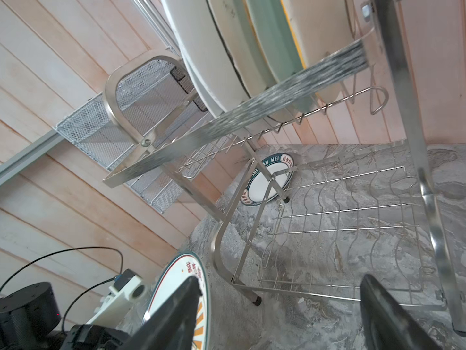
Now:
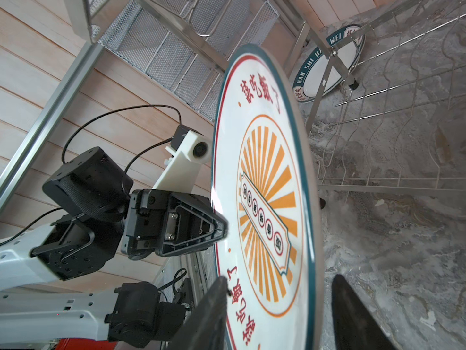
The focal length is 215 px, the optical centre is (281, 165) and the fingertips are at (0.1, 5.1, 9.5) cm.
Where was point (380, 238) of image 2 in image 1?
[301, 331]
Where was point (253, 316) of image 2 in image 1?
out of view
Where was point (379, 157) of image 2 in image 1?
[301, 261]
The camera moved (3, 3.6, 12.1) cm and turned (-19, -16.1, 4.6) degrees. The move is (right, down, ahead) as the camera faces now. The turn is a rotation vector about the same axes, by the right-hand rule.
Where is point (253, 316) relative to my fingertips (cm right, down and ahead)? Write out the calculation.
Same point in image 1: out of view, so can't triangulate
Depth ≈ 13.7 cm
Right of the camera ≈ -1.7 cm
Down from the camera ≈ 9.0 cm
Offset = (right, down, depth) - fingertips = (-1.7, 9.0, 13.7) - (0.1, 5.1, 9.5) = (-1.8, 3.9, 4.2) cm
Is that point where the fingertips would close? no
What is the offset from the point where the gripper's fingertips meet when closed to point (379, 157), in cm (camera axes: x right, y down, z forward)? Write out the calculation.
Same point in image 1: (301, 261)
Lens distortion: small, but non-square pixels can throw off triangulation
Depth ≈ 31.2 cm
Right of the camera = (x - centre x) · depth / focal length = (379 - 281) · 31.2 / 215 = 14.2 cm
Down from the camera = (y - centre y) · depth / focal length = (157 - 165) · 31.2 / 215 = -1.2 cm
Offset = (right, down, depth) - fingertips = (14.2, -1.2, 31.2) - (0.1, 5.1, 9.5) = (14.1, -6.3, 21.7) cm
Is that point where the fingertips would close? no
